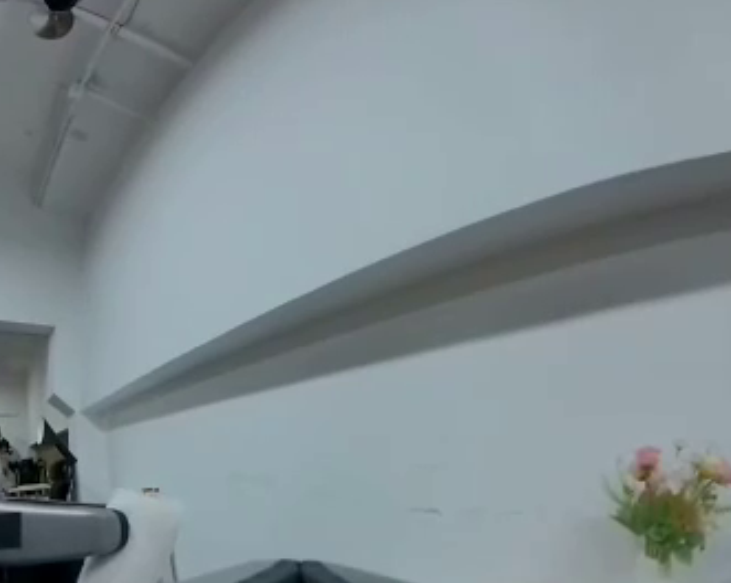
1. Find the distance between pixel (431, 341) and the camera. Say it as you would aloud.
Seventy-eight centimetres
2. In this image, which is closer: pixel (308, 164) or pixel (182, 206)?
Pixel (308, 164)
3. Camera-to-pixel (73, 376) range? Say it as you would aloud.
One hundred ninety centimetres
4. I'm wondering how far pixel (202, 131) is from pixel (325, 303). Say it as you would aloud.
One hundred fourteen centimetres
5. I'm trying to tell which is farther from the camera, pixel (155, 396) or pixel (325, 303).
Pixel (155, 396)
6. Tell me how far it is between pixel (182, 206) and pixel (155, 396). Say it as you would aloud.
Ninety-four centimetres
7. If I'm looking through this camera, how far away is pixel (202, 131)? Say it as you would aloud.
One hundred forty-two centimetres
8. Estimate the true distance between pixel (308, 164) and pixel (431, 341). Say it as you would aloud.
Fifty-eight centimetres
